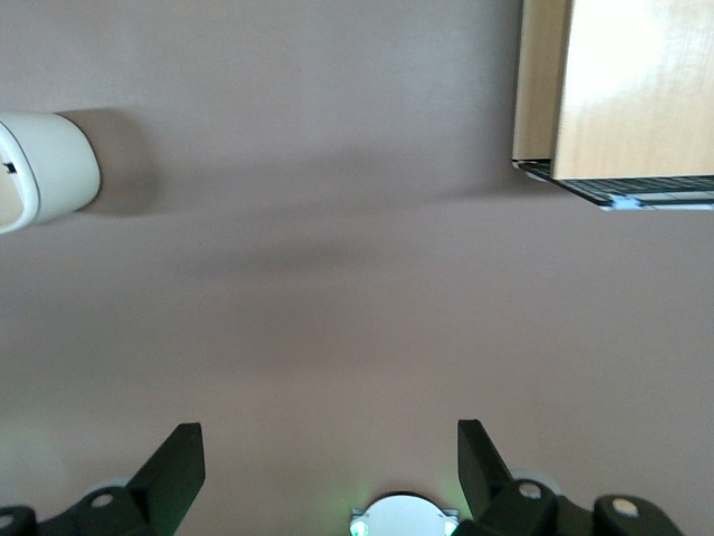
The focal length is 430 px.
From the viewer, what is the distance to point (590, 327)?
1.962 ft

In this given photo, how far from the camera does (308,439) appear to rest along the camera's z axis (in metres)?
0.700

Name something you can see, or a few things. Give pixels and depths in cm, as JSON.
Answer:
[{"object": "trash can", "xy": [39, 168], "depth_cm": 46.1}]

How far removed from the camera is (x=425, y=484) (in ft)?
2.348

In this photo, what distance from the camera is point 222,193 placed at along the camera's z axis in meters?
0.571

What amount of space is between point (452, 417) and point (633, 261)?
1.112ft

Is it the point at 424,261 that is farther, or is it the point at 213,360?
the point at 213,360

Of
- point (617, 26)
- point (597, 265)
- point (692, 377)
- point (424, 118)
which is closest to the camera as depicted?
point (617, 26)

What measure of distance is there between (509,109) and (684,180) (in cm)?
20.9

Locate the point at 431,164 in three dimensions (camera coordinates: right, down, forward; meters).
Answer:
(0.086, -0.131, 0.539)

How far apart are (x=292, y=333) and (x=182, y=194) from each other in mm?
246

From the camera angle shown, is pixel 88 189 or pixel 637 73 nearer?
pixel 637 73

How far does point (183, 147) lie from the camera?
55.3 centimetres

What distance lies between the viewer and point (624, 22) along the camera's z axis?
33.8 centimetres

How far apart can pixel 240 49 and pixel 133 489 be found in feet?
1.708

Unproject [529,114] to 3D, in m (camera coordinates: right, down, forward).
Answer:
(0.191, -0.177, 0.489)

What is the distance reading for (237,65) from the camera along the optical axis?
515 mm

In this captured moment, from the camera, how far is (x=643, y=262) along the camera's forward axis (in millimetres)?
562
